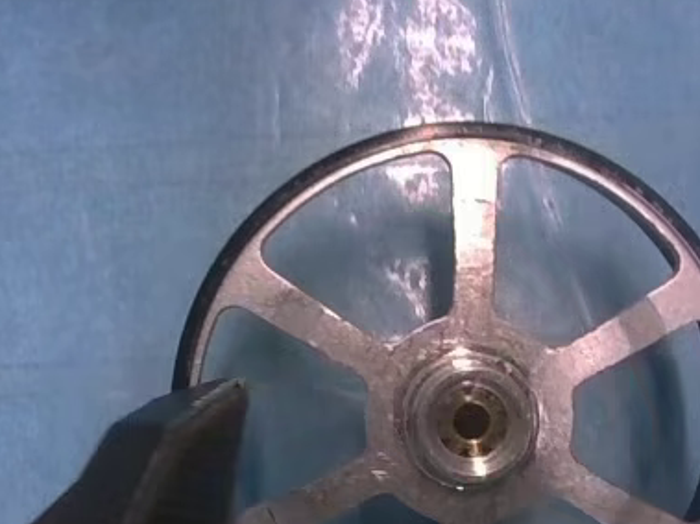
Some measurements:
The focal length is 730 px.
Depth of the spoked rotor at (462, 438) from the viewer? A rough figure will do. 0.10 metres.
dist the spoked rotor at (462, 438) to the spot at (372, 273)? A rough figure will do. 0.05 metres.
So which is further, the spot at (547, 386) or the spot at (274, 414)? The spot at (274, 414).
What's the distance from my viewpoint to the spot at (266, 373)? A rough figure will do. 0.13 metres.
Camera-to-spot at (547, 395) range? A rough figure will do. 0.10 metres.
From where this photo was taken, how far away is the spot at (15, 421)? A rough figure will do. 0.14 metres.
